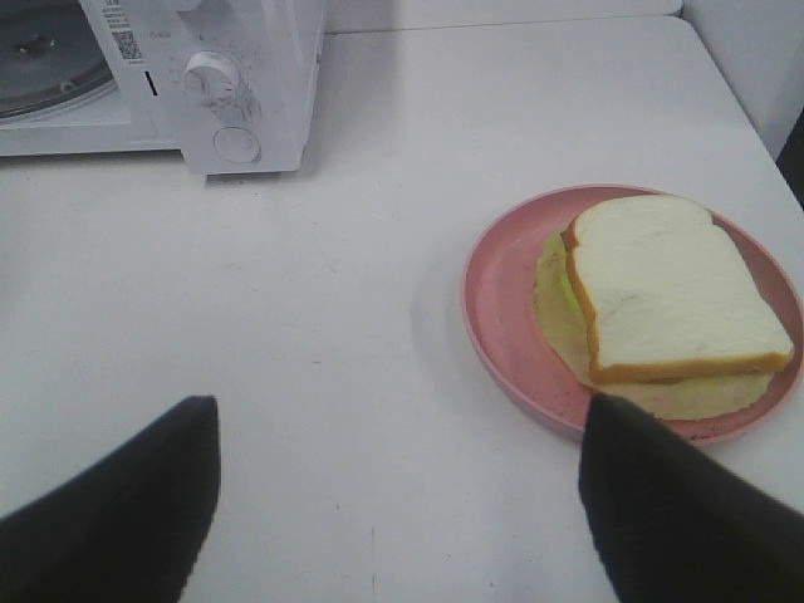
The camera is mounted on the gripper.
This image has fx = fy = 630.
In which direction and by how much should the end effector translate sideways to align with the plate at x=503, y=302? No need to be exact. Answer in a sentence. The lateral move that lines the hand up with the plate at x=503, y=302 is 8 centimeters to the right.
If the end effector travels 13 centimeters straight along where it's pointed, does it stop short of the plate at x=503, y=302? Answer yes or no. yes
